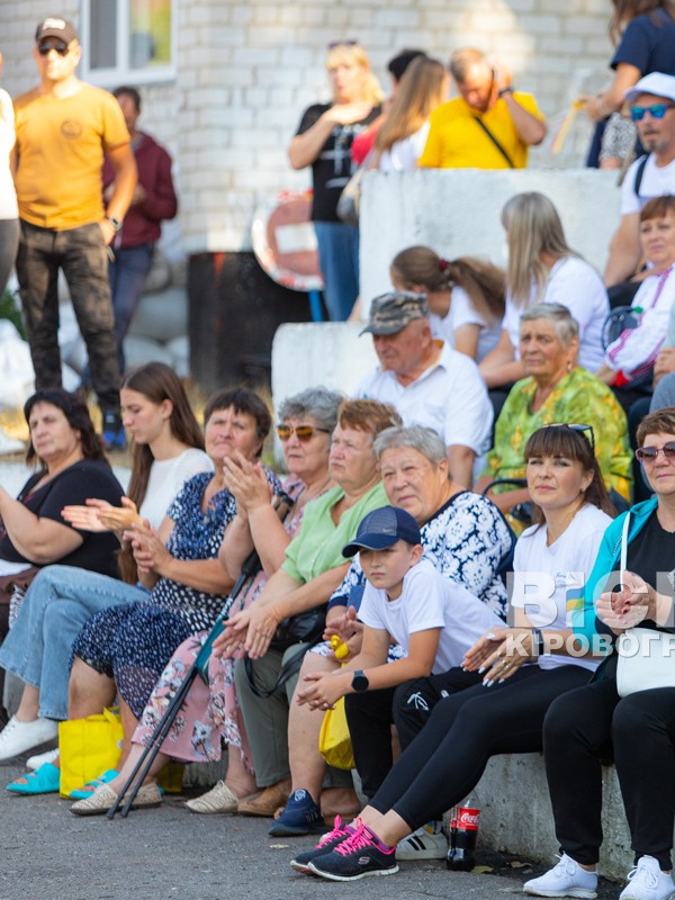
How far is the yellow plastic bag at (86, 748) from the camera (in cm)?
1478.1
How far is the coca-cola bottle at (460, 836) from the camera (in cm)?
1207.0
